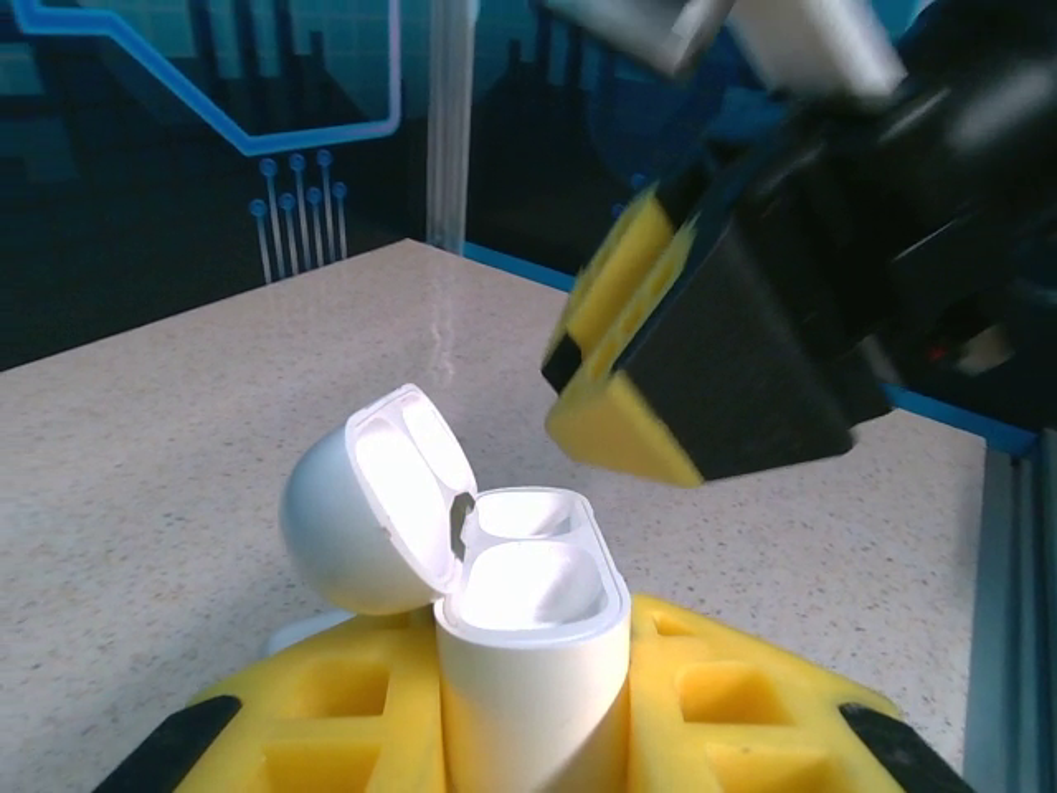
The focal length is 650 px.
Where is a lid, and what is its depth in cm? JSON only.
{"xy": [380, 496], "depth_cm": 6.0}
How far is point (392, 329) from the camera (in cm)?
65.0
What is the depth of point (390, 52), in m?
0.737
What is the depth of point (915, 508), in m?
0.481
